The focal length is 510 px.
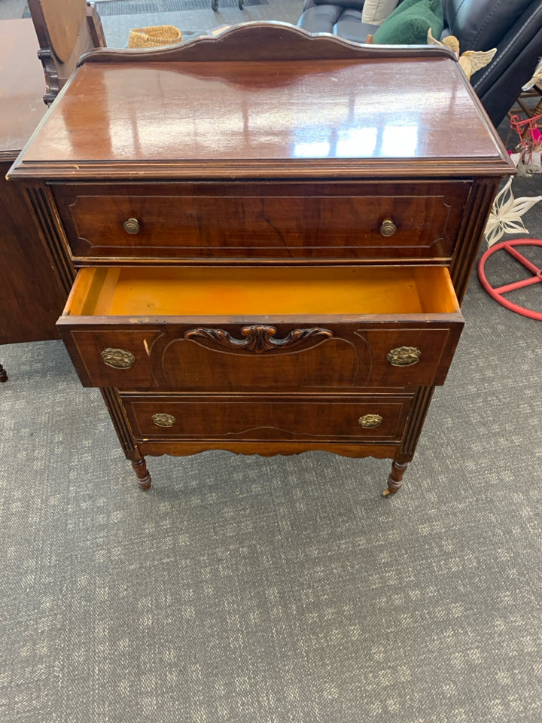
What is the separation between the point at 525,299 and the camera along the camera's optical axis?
1.82 metres

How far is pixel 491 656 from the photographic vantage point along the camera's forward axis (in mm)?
1100

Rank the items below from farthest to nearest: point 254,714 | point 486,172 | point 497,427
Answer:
point 497,427 → point 254,714 → point 486,172

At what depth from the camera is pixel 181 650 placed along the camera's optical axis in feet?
3.67

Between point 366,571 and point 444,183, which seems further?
point 366,571

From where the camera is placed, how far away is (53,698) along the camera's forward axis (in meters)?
1.06

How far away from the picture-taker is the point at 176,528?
1300 mm

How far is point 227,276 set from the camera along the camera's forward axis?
1088mm

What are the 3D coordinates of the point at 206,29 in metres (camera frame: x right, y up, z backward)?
(-0.44, 2.25, -3.45)

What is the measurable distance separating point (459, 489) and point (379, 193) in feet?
2.88

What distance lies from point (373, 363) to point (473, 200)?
1.03ft

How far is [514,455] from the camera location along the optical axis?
55.8 inches

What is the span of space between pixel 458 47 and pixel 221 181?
1.32m

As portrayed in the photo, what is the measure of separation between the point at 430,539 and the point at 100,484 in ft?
2.87

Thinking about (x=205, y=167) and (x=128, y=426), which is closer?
(x=205, y=167)

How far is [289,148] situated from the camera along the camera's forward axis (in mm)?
813

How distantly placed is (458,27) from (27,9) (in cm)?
352

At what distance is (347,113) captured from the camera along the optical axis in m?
0.89

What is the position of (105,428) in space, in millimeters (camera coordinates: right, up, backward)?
(-488, -197, -1501)

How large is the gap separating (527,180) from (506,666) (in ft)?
6.58

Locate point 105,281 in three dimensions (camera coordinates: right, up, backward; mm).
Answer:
(-343, 165, -1050)

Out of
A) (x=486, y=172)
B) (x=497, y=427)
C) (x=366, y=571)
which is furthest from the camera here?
(x=497, y=427)

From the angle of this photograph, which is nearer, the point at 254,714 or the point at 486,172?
the point at 486,172
